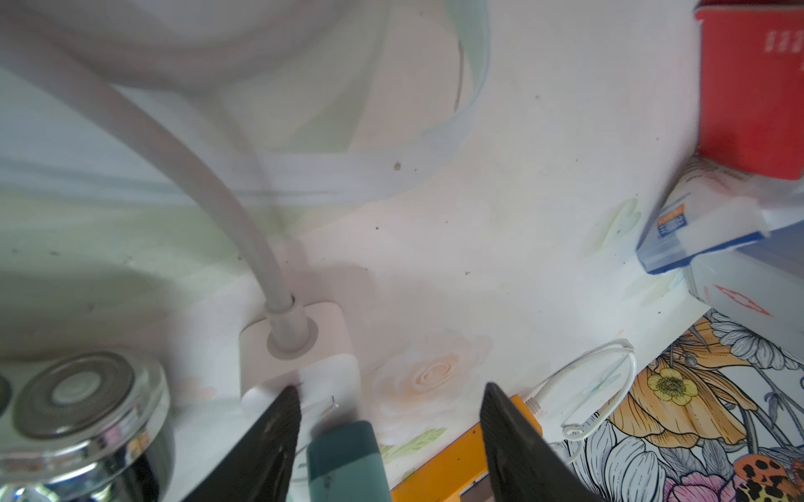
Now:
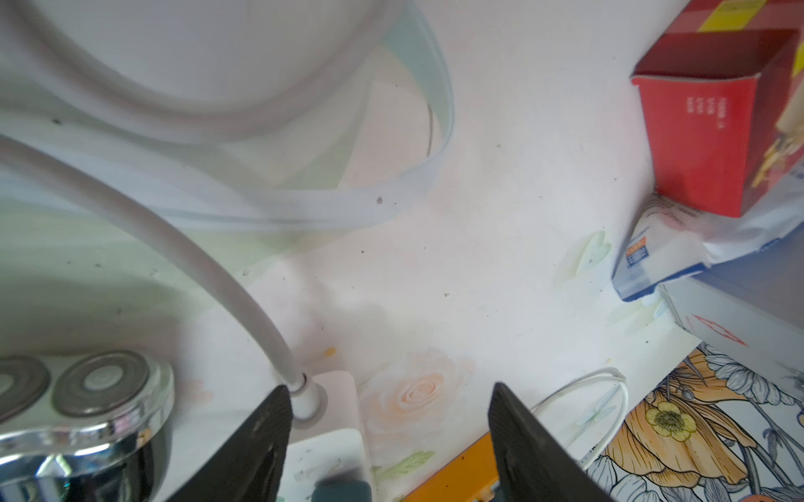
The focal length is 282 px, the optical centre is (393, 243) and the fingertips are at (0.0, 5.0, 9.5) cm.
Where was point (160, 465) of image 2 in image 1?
[163, 470]
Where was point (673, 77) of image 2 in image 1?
[752, 5]
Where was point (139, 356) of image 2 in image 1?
[120, 358]
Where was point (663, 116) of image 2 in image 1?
[726, 58]
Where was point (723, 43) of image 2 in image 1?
out of view
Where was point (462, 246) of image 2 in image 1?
[487, 218]
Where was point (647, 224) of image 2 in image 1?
[687, 190]
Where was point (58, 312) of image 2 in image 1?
[12, 310]
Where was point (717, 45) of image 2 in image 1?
out of view
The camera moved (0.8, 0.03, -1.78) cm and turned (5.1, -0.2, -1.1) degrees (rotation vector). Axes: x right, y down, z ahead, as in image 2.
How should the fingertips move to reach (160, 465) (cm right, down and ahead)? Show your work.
Same point in image 1: (163, 470)
Lens distortion: small
With the camera's turn undone = (163, 470) rotated by (-5.1, 0.2, 1.1) degrees = (141, 509)
Disparity in y = 509 - 465 = 44 px
Pixels from centre = 509 - 243 = 266 px
Depth = (focal length × move down - pixels from centre × move ahead) / disparity = (282 × 0.03 - 266 × (-1.78)) / 44 = (8.46 - (-473.48)) / 44 = 481.94 / 44 = 11.0 cm
Right of the camera ≈ -9.1 cm
Down from the camera ≈ 8.2 cm
From the fingertips = (right, down, depth) - fingertips = (-9.1, 8.2, 11.0) - (0.0, 5.0, 9.5) = (-9.1, 3.2, 1.5) cm
Between the fingers? no
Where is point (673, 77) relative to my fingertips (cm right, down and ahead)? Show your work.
Same point in image 1: (752, 5)
Lens distortion: small
With the camera's turn undone = (752, 5) rotated by (-5.1, 0.2, 1.1) degrees = (735, 50)
Disparity in x = 735 - 673 = 62 px
Pixels from centre = 735 - 393 = 342 px
Depth = (focal length × move right - pixels from centre × move ahead) / disparity = (282 × 0.8 - 342 × (-1.78)) / 62 = (225.6 - (-608.76)) / 62 = 834.36 / 62 = 13.5 cm
Right of the camera ≈ 13.5 cm
Down from the camera ≈ -7.5 cm
From the fingertips = (right, down, depth) - fingertips = (13.5, -7.5, 13.5) - (0.0, 5.0, 9.5) = (13.5, -12.5, 4.0) cm
Between the fingers? no
